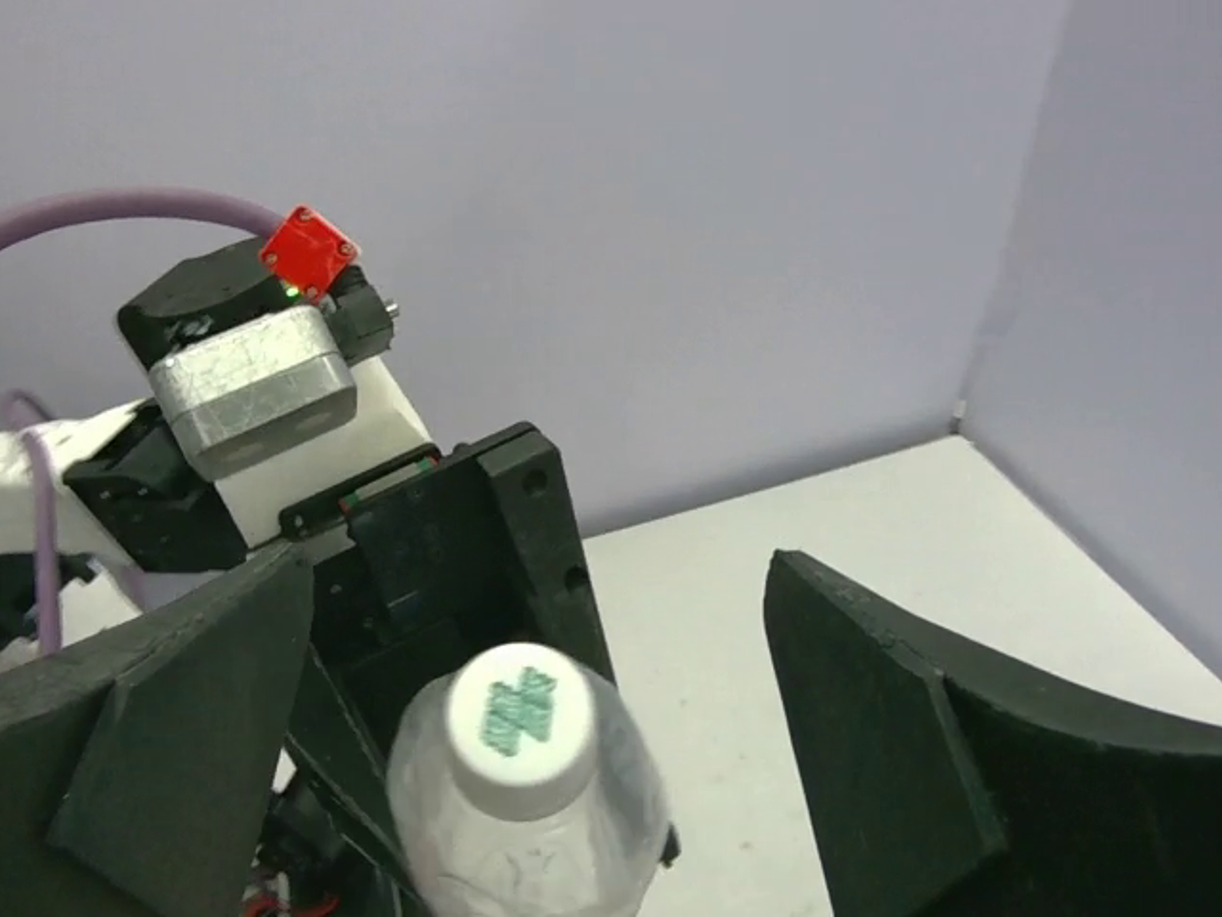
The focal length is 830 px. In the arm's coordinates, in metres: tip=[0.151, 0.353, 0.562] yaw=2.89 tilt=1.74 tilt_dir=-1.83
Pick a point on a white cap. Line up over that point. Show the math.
White cap: pixel (522, 715)
Going straight down, the gripper lands at: (550, 656)
Offset right in the picture ≈ -0.006 m
Offset up in the picture ≈ -0.011 m
Picture right, in the arm's axes = (cos(yaw), sin(yaw)) = (cos(2.89), sin(2.89)) = (-0.969, 0.249)
Picture up, in the arm's axes = (-sin(yaw), cos(yaw)) = (-0.249, -0.969)
Move = offset right × picture right + offset up × picture up = -0.006 × (-0.969, 0.249) + (-0.011) × (-0.249, -0.969) = (0.009, 0.009) m
New position = tip + move = (0.151, 0.353) + (0.009, 0.009) = (0.160, 0.362) m
Length of the move = √(0.009² + 0.009²) = 0.013 m
Lined up already (within 0.02 m)? 0.013 < 0.02, so yes
